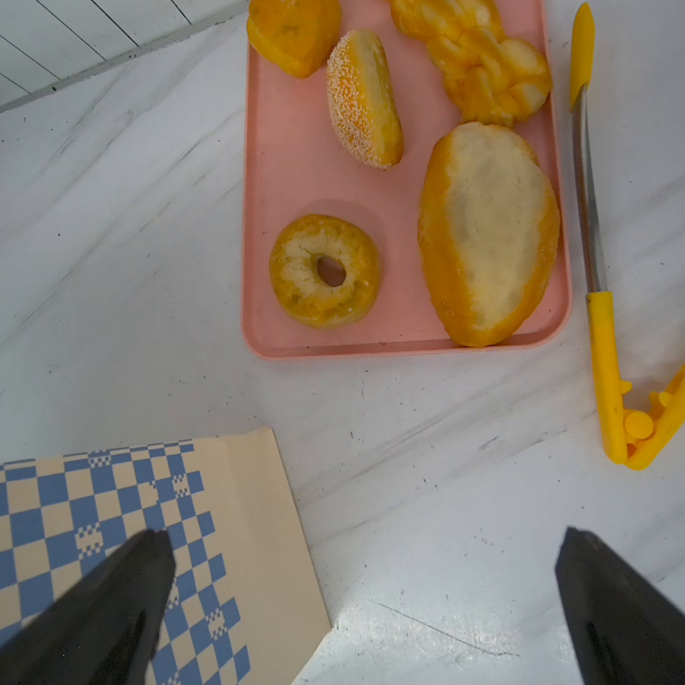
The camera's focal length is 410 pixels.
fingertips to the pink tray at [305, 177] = 0.335 m
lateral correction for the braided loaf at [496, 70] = Right
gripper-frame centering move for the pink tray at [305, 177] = Left: 0.058 m, up: 0.030 m
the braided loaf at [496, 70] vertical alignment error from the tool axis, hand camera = Up: 0.108 m
